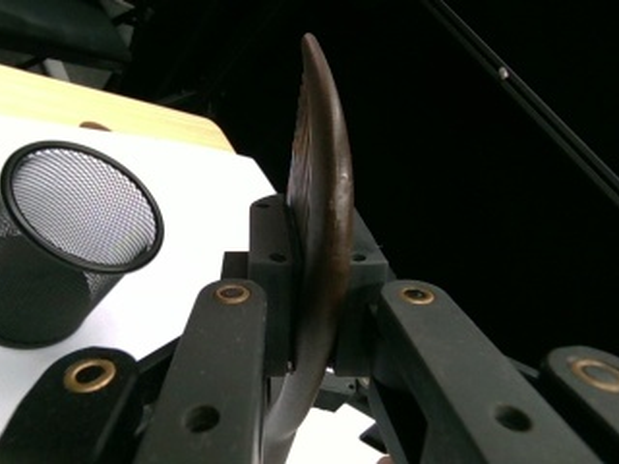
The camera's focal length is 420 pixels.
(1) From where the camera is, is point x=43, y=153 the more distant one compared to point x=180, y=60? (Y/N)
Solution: N.
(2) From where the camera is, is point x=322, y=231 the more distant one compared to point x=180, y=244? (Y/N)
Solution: N.
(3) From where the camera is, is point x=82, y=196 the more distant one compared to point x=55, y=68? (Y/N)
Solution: N.
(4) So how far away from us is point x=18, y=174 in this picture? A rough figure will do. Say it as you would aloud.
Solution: Two hundred four millimetres.
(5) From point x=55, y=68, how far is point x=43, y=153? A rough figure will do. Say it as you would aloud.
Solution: One thousand four hundred nineteen millimetres.
